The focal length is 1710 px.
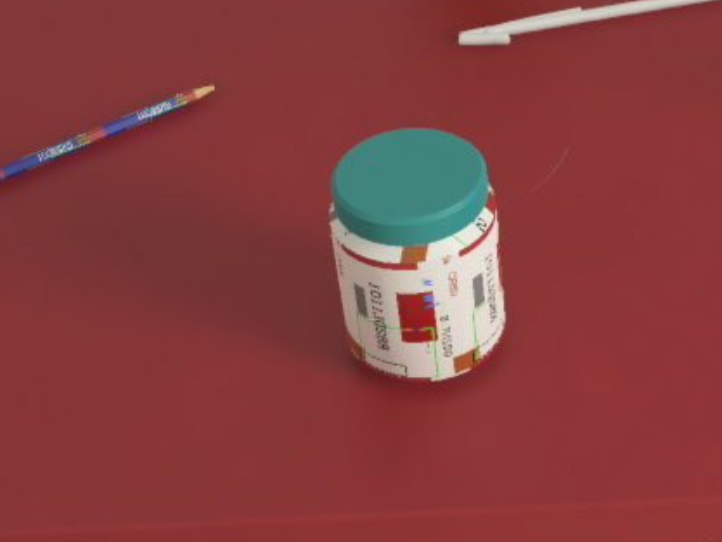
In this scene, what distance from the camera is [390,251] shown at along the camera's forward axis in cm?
71.0

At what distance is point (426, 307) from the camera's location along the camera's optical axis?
724 millimetres

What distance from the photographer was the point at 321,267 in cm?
82.8

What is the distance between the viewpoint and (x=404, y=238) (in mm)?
703

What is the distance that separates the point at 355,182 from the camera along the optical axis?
2.364 feet

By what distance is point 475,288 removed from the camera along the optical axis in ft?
2.393

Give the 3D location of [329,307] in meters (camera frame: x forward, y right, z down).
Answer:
(0.806, -0.015, 0.017)

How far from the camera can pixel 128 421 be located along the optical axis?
76.3 cm

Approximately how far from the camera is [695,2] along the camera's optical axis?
965mm

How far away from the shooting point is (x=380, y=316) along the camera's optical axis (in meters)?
0.733

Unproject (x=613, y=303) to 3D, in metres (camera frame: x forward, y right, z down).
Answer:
(0.786, 0.117, 0.015)

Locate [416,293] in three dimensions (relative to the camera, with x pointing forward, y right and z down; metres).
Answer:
(0.719, 0.023, 0.009)
